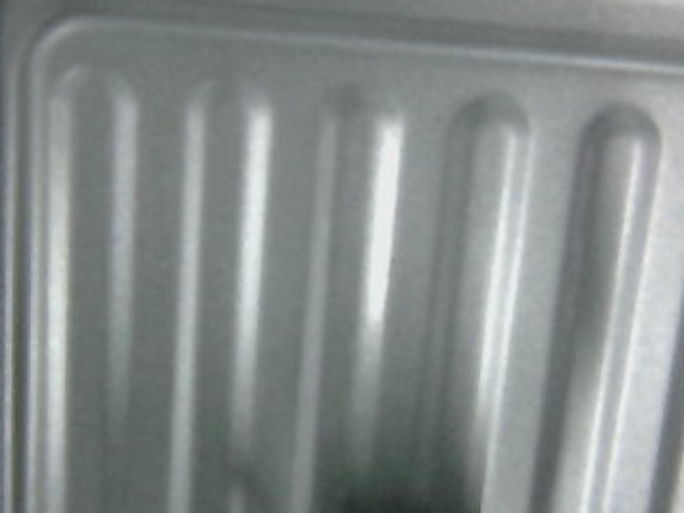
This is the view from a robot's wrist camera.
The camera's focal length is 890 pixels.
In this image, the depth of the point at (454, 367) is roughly 0.145 m.
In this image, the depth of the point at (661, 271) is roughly 0.145 m.
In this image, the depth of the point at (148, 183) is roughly 0.139 m.
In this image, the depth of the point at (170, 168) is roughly 0.139 m.
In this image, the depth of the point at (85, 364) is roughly 0.142 m.
